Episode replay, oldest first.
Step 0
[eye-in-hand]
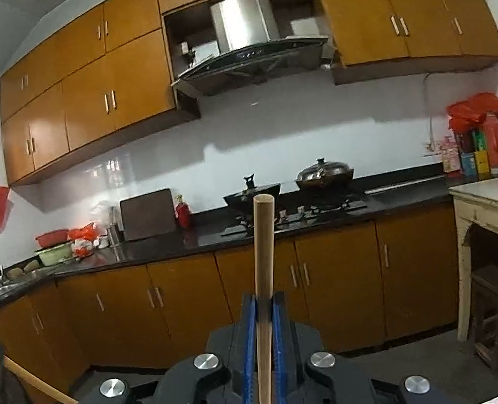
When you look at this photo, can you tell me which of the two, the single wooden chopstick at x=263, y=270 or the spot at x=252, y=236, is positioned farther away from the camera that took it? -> The spot at x=252, y=236.
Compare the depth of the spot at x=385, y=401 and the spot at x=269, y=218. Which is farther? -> The spot at x=269, y=218.
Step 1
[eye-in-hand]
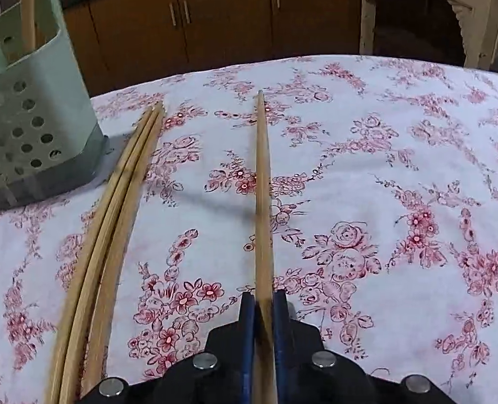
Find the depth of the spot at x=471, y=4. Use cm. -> 46 cm.
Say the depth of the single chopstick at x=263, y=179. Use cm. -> 18 cm.
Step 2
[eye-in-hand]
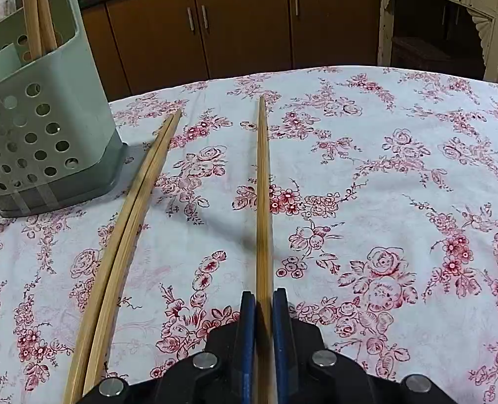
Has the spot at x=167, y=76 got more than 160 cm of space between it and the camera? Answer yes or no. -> No.
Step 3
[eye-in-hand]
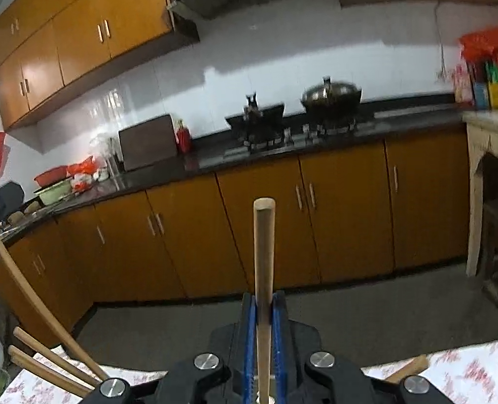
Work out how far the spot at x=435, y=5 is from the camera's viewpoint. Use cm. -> 133 cm.
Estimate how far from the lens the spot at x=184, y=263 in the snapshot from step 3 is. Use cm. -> 158 cm.
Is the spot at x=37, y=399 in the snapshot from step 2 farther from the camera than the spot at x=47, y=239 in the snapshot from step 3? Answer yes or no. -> No.
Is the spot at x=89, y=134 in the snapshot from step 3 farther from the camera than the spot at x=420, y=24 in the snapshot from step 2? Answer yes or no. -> Yes.
